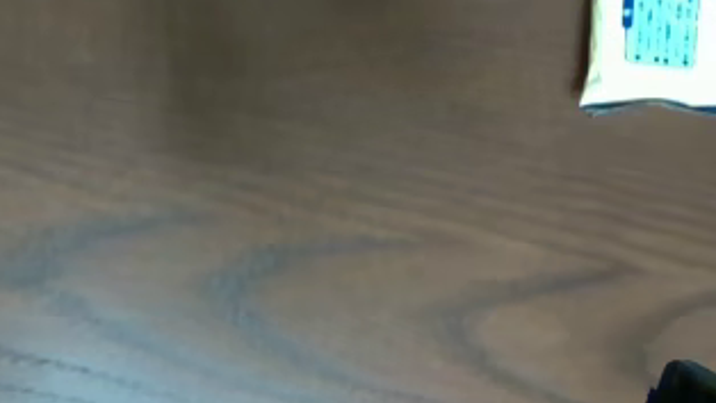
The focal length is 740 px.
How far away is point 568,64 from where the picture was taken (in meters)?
0.391

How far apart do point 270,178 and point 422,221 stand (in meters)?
0.078

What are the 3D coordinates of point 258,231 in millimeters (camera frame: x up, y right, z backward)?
(-14, -48, -352)

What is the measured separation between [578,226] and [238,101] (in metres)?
0.181

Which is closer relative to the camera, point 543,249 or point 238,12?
point 238,12

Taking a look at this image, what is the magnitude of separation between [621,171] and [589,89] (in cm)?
5.0

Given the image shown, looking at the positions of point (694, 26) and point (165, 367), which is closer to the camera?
point (165, 367)

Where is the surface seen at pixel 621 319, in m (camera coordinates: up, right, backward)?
(-0.058, 0.130, -0.389)

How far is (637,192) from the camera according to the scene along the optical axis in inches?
15.53

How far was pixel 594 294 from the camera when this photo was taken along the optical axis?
386 millimetres

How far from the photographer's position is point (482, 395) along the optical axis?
1.217 feet

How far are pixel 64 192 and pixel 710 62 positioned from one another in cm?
31.2

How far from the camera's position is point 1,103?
32.8 cm

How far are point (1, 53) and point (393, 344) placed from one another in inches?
9.13

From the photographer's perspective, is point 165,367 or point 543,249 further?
point 543,249

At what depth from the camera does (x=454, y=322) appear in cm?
37.0

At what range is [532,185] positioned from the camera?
15.06 inches

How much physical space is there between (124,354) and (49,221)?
0.070m

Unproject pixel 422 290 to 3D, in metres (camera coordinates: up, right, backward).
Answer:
(-0.042, 0.030, -0.367)

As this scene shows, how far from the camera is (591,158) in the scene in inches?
15.36

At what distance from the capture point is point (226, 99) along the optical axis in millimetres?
352
